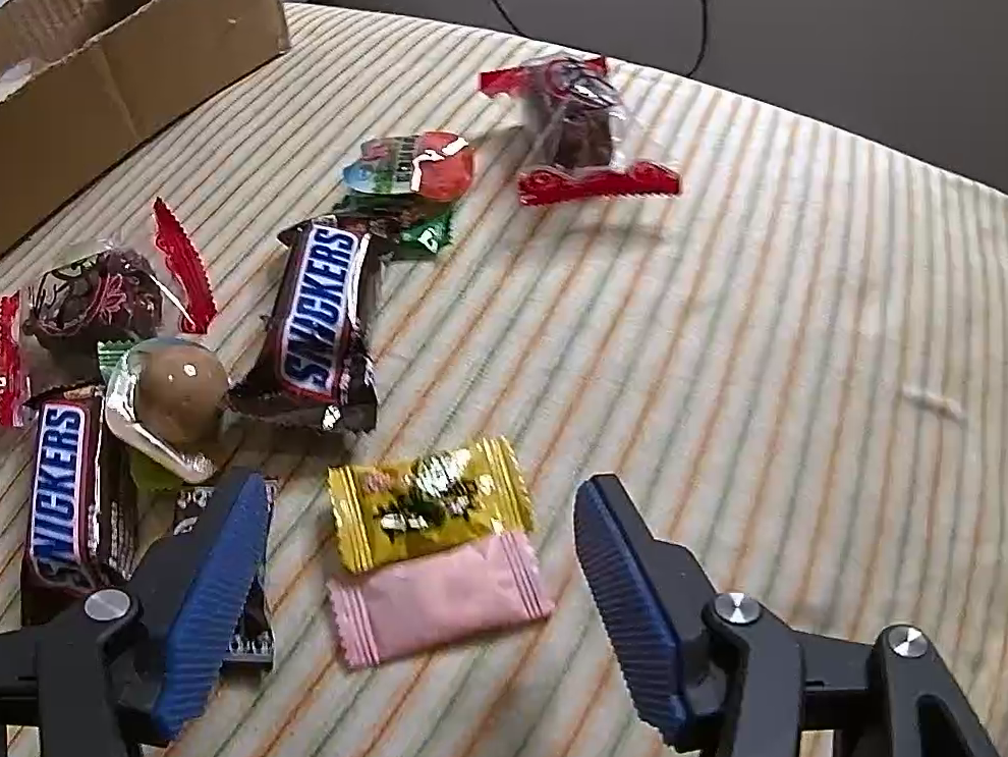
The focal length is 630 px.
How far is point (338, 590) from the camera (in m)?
0.14
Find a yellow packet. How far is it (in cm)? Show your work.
Pixel: (440, 500)
Opposite edges: (336, 522), (524, 484)
Apparent span = √((524 - 336)² + (522 - 484)²) = 192 px
Actual span ≈ 4.7 cm
Depth = focal length · actual span / apparent span = 630 · 4.7 / 192 = 15.4 cm
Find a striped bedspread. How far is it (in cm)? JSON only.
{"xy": [842, 367], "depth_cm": 15.6}
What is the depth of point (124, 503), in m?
0.15
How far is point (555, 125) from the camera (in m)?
0.20
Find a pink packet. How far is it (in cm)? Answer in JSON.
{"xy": [473, 588], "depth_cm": 13.5}
